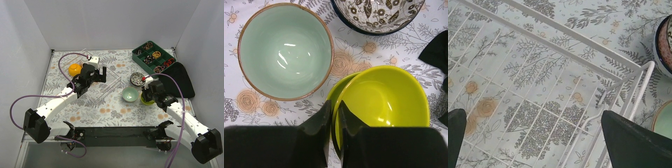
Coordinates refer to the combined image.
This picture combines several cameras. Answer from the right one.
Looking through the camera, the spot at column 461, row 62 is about 353 millimeters away.
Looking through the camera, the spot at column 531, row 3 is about 403 millimeters away.
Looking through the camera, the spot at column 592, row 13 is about 418 millimeters away.
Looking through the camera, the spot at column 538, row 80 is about 367 millimeters away.
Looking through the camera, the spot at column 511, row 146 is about 332 millimeters away.
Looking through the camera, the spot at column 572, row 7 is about 414 millimeters away.
